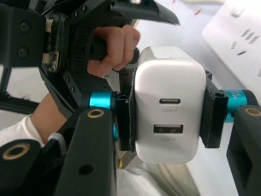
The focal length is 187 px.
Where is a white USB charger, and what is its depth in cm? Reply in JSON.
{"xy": [168, 104], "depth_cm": 8.8}
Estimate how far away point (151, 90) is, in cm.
8.5
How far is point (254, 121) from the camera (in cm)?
6.8
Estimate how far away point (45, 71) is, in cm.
16.3
